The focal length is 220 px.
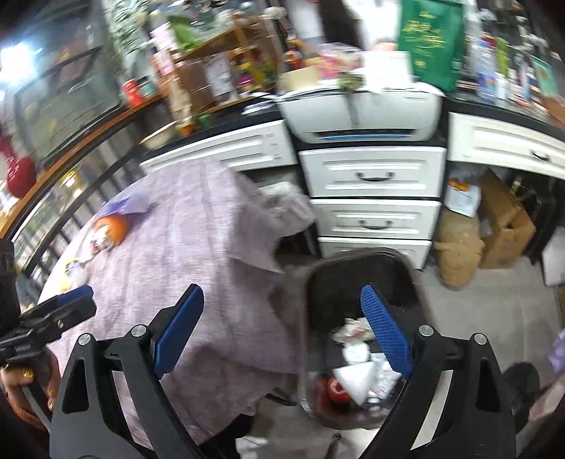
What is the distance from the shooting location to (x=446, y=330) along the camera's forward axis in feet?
1.961

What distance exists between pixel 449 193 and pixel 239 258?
33.21 inches

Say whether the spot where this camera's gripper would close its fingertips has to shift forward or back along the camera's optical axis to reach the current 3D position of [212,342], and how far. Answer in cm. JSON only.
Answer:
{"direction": "forward", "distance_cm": 5.2}

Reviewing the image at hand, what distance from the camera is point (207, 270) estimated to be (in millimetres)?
220

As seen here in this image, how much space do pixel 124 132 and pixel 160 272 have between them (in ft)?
5.420

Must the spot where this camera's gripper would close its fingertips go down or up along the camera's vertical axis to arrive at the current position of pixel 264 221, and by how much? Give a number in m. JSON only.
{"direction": "up", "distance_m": 0.048}

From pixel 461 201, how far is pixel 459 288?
37.2 centimetres

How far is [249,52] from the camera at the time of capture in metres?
0.661

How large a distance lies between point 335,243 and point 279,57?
0.787m

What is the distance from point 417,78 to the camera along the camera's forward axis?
16.17 inches

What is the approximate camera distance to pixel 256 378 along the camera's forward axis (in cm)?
26.0

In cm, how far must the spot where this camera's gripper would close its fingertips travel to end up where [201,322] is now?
10.9

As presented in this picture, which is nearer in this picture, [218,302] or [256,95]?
[218,302]

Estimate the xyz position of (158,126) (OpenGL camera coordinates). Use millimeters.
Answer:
(-871, 714, -1209)

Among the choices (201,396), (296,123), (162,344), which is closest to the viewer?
(162,344)

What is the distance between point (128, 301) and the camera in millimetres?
217

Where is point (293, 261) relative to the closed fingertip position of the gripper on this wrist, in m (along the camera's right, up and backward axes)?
(0.048, -0.128, -0.946)

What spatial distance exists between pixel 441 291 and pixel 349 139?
2.400 feet

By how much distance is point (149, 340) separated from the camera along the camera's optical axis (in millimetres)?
64

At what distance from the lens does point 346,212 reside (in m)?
0.702

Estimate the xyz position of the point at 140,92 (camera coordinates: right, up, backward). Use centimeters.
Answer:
(-76.7, 73.1, -80.1)

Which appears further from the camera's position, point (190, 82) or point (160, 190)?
point (190, 82)

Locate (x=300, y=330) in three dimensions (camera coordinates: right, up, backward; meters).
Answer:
(0.025, -0.153, -0.302)

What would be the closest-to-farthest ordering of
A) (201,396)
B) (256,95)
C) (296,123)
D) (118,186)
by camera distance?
1. (201,396)
2. (296,123)
3. (256,95)
4. (118,186)

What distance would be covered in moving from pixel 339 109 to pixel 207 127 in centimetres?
46.8

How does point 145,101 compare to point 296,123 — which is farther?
point 145,101

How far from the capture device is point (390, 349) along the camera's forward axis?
71 millimetres
